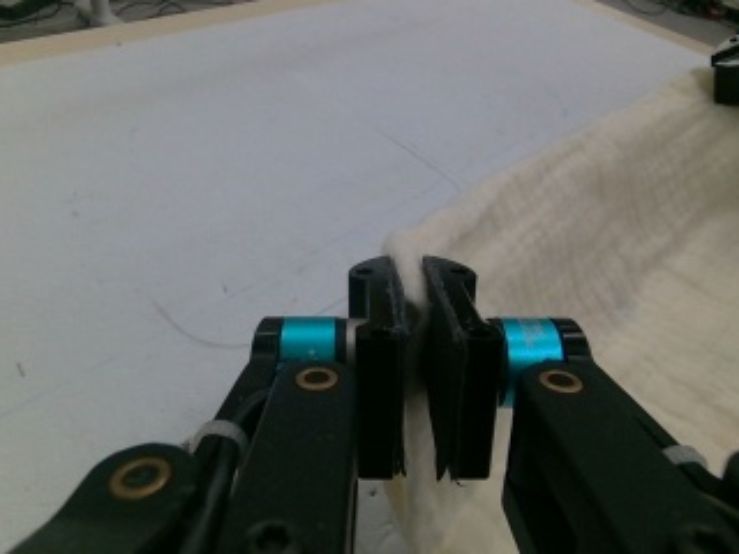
Question: Verify: the point at [282, 190] has smaller depth from the camera than the point at [178, 266].
Answer: Nope

Question: Where along the depth axis is the cloth near [677, 266], counting from the camera?
Answer: Roughly 20.8 centimeters

Question: Estimate how far from the lens the point at [356, 250] is.
Answer: Roughly 20.3 centimeters

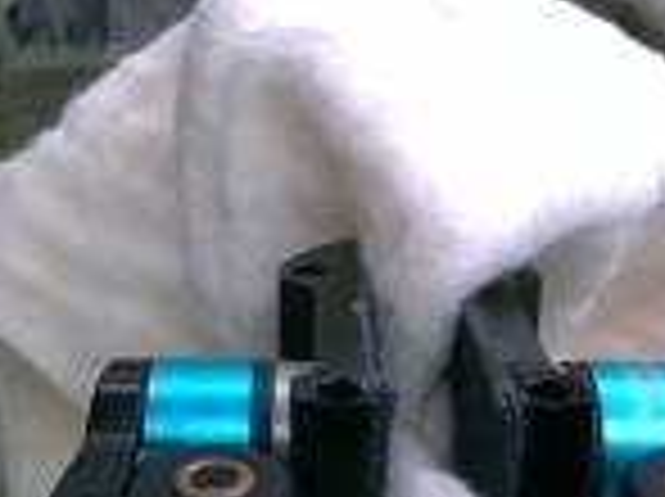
Question: Where along the depth axis is the point at [287, 390], counting from the camera?
Answer: Roughly 8.6 centimeters

Question: Estimate how far from the lens the point at [594, 481] is.
Answer: Roughly 8.2 centimeters

